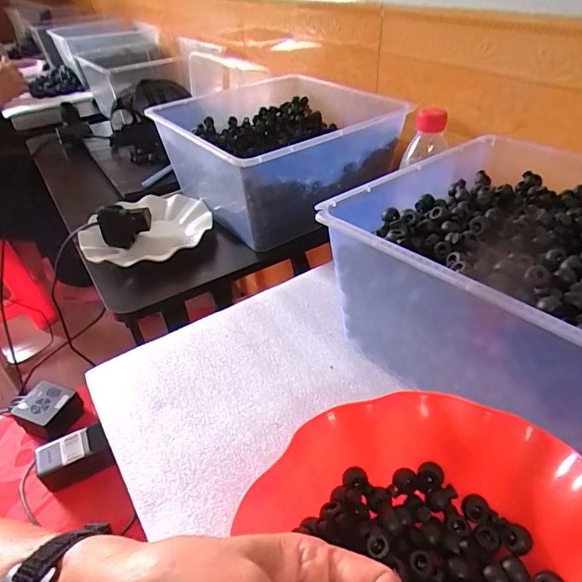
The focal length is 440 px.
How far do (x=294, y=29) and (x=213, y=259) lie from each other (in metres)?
0.615

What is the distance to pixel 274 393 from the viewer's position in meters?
0.406

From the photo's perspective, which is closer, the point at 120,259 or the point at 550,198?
the point at 550,198

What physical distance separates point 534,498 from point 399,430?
0.092 m

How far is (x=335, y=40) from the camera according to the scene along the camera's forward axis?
792 millimetres

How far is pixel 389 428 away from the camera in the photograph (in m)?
0.315

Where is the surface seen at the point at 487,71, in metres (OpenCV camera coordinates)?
(0.247, -0.277, 0.553)

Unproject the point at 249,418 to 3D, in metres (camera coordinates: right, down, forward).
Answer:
(-0.036, 0.112, 0.386)

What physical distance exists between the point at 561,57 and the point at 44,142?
92.7cm

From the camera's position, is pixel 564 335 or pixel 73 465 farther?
pixel 73 465

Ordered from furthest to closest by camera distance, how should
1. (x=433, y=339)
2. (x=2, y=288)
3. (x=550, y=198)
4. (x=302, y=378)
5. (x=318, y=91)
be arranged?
1. (x=2, y=288)
2. (x=318, y=91)
3. (x=550, y=198)
4. (x=302, y=378)
5. (x=433, y=339)

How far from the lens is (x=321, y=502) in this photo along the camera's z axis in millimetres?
291

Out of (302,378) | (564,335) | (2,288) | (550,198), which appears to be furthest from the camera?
(2,288)

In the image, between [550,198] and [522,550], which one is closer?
[522,550]

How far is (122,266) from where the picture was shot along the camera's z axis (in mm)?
569

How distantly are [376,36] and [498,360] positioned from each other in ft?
1.958

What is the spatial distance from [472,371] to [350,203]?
0.572ft

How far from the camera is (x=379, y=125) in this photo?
0.598m

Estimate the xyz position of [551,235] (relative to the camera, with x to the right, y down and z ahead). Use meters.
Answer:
(0.242, -0.051, 0.408)

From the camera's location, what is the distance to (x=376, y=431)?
0.314 meters

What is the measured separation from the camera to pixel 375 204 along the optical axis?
41.3 centimetres

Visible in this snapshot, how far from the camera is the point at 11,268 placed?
1407 mm

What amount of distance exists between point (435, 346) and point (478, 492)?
106 millimetres
